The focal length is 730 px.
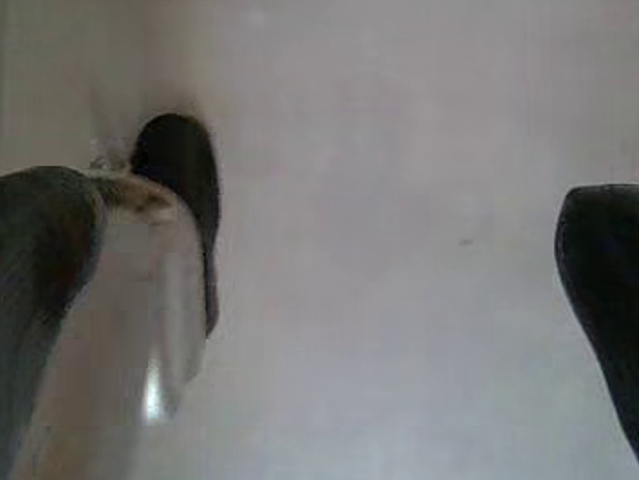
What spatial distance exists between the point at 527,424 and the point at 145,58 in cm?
44.6

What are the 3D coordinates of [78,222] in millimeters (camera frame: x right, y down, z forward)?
(-31, -2, 92)

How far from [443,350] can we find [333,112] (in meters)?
0.222

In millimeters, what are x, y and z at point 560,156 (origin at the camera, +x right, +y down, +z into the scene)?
(196, -70, 610)

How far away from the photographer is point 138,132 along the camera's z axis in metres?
0.571

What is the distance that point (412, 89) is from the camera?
22.88 inches

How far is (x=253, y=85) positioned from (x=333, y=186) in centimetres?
10.3

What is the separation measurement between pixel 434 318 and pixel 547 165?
0.157m

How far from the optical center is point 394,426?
65.0 centimetres

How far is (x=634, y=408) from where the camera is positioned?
91 millimetres

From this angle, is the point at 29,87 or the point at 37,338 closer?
the point at 37,338

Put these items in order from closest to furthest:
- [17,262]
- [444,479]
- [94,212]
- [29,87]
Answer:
[17,262]
[94,212]
[29,87]
[444,479]

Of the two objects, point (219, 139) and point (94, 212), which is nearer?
point (94, 212)

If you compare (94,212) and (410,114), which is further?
(410,114)

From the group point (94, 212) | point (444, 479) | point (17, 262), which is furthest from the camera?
point (444, 479)

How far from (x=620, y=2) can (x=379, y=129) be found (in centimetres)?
21.5

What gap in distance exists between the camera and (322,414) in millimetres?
640

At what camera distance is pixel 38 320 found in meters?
0.081

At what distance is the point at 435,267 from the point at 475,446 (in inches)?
6.50

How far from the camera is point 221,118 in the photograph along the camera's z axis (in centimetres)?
57.5

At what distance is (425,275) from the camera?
616 millimetres

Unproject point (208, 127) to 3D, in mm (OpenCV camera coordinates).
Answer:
(-89, -90, 576)

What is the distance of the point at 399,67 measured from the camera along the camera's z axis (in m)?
0.576
